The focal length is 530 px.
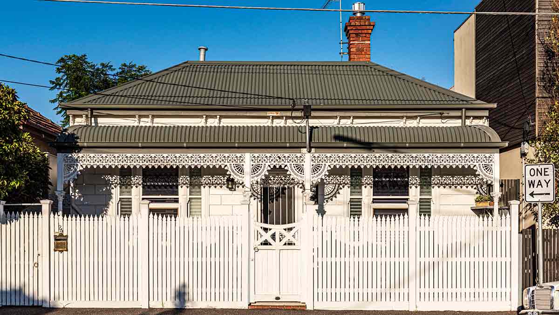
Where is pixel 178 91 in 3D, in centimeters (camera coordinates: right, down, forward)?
(-281, -184, 1491)

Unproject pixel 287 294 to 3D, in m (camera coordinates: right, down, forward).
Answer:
(0.14, 2.49, 9.74)

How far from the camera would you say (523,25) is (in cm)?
1582

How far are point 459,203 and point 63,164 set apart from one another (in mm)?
9640

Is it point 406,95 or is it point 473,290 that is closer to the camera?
point 473,290

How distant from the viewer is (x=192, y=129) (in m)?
12.8

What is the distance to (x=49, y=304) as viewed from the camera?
9734 millimetres

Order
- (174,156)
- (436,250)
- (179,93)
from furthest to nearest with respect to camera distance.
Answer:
(179,93) → (174,156) → (436,250)

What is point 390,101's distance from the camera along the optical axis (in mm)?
14242

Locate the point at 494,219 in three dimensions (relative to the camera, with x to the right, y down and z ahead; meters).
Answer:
(3.90, 1.12, 9.72)

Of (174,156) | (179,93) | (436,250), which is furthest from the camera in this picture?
(179,93)

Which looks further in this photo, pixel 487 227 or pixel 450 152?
pixel 450 152

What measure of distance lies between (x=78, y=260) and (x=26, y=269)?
951 mm

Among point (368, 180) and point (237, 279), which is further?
point (368, 180)

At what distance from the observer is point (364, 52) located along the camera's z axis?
17.8 metres

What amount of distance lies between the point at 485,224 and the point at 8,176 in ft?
29.8

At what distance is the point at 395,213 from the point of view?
44.9 feet

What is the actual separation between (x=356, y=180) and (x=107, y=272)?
6664mm

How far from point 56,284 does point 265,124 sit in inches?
254

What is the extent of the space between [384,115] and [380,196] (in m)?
2.11

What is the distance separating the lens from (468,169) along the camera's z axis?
1373 cm

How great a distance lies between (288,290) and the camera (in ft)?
32.0

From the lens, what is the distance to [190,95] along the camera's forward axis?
1462cm
